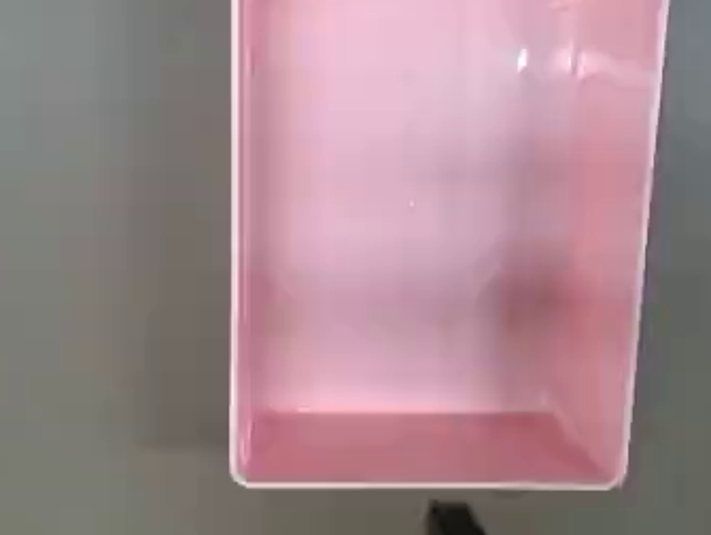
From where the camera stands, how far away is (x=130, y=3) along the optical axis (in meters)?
0.524

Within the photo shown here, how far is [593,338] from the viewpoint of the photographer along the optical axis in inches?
22.43

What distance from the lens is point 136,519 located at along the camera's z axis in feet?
1.956

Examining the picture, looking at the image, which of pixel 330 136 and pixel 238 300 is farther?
pixel 330 136

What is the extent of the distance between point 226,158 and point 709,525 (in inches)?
17.72

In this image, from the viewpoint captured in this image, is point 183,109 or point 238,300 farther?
point 183,109

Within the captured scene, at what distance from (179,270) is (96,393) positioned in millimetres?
109

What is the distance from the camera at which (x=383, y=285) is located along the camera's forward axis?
58.8 centimetres

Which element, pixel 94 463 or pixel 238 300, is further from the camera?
pixel 94 463

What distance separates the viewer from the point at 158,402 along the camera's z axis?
581 mm

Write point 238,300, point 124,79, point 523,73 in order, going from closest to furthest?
1. point 238,300
2. point 124,79
3. point 523,73

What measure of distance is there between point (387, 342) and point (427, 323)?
3.1 centimetres

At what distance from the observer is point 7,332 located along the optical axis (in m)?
0.557

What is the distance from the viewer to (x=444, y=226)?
1.917 ft

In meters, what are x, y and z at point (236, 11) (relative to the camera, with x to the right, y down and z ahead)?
(-0.064, -0.138, 0.436)

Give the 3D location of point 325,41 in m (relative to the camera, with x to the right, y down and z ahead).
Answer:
(-0.020, -0.151, 0.548)

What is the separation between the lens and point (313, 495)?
61.1 cm

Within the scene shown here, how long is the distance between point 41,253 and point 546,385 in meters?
0.371

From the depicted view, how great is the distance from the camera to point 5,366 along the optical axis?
561mm

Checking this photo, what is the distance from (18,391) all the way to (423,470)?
0.942 feet

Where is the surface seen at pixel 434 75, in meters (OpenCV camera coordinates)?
(0.051, -0.129, 0.562)

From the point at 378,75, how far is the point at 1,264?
29.1 cm

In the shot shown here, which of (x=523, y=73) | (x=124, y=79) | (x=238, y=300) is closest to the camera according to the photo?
(x=238, y=300)
